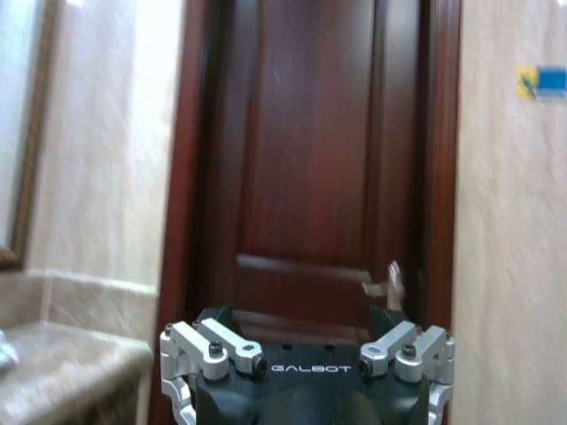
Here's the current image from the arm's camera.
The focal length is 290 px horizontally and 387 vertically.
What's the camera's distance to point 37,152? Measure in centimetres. 81.8 centimetres
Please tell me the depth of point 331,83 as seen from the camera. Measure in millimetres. 962 millimetres
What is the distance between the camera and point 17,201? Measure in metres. 0.773 metres
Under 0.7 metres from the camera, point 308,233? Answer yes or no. No
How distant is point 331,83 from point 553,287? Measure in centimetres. 74.8 centimetres
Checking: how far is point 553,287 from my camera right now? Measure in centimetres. 74.2 centimetres
